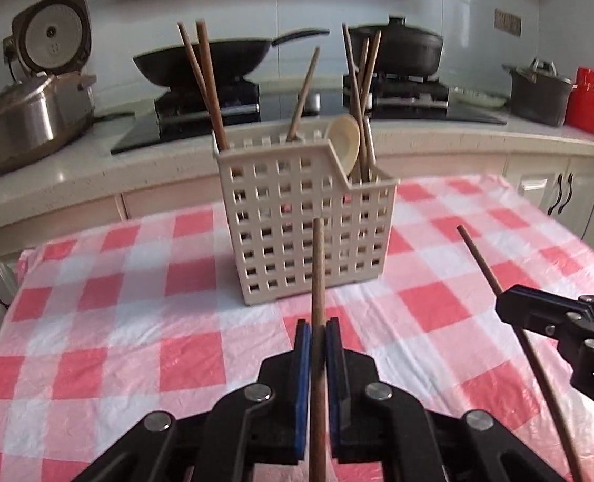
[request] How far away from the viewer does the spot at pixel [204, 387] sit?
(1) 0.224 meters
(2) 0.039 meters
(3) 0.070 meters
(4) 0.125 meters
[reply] 1
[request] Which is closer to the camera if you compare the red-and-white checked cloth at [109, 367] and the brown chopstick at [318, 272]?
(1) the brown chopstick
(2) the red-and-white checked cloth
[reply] 1
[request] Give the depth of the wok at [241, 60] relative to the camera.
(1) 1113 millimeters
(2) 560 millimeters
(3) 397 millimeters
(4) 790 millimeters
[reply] 2
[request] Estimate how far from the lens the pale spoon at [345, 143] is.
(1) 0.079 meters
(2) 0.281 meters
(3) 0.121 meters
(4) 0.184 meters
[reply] 2
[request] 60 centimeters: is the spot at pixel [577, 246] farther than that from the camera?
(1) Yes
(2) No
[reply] 2
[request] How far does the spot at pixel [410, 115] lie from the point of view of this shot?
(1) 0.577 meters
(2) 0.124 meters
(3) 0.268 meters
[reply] 1
